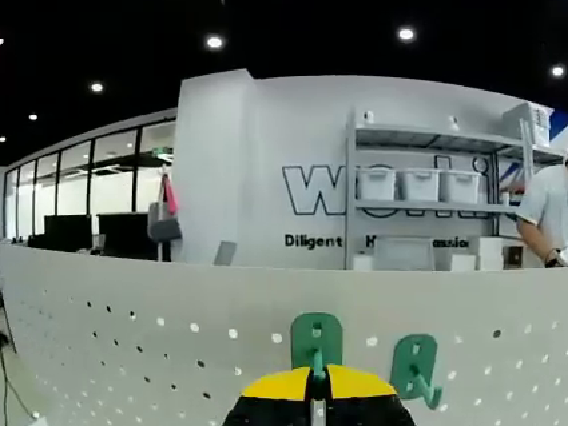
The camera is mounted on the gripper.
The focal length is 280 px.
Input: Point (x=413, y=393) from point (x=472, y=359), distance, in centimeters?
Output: roughly 4.1 cm
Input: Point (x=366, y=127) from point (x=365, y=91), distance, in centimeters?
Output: roughly 85.0 cm
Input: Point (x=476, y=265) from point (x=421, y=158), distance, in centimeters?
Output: roughly 108.8 cm
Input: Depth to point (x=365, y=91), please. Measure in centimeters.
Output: Roughly 250.4 cm from the viewpoint.
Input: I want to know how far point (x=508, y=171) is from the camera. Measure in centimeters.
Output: Its depth is about 216.5 cm.
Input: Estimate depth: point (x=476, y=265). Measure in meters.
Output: Around 1.897 m.
